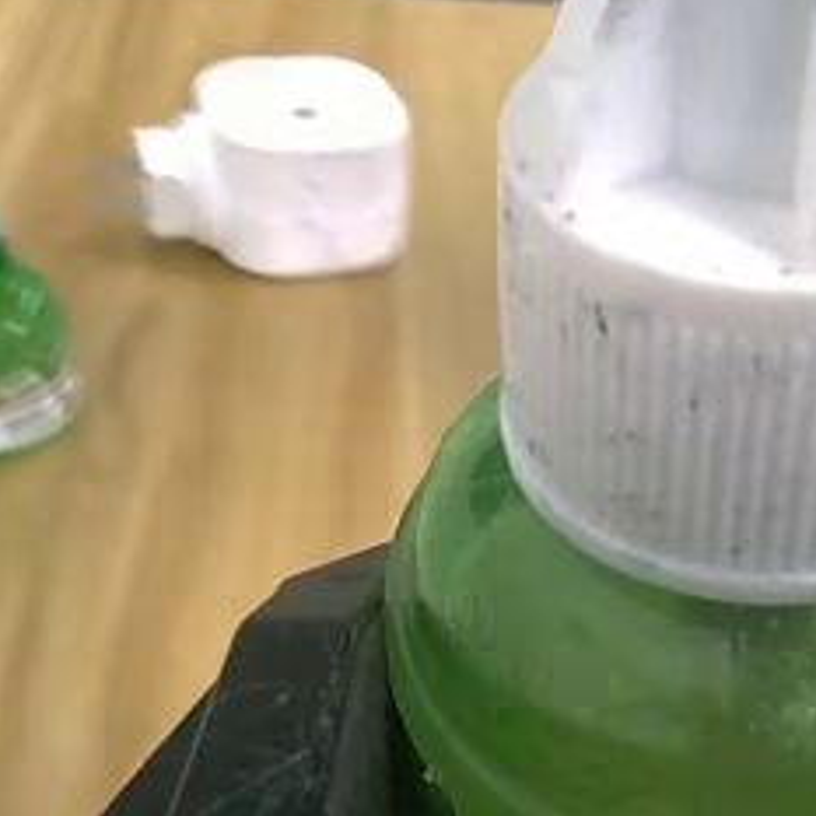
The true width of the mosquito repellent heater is 7.6 cm.
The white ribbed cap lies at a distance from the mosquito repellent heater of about 35.0 cm.
